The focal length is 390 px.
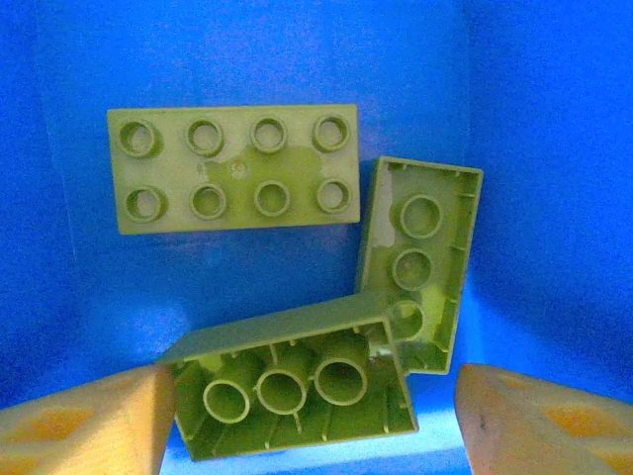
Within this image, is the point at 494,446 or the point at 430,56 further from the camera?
the point at 430,56

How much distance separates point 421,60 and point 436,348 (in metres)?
0.09

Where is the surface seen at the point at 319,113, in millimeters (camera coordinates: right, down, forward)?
(2, -33, 101)

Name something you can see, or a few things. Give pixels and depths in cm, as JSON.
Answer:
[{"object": "upturned lime-green lego", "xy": [297, 392], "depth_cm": 10.2}]

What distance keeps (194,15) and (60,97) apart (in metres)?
0.04

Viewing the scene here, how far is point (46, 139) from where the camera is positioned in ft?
0.36

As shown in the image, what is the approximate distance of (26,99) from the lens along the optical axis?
10.4 centimetres

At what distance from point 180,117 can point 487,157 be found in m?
0.09

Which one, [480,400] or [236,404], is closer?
[480,400]

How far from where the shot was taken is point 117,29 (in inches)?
4.30

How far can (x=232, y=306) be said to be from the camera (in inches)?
4.89

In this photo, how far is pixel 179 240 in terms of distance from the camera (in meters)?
0.12

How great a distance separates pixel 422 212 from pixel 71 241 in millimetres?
105

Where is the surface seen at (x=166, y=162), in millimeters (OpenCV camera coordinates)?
(-37, -19, 99)

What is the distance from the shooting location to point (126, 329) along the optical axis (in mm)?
120

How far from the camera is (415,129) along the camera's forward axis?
4.81 inches

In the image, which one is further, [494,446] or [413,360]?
[413,360]

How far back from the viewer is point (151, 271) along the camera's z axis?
120 millimetres
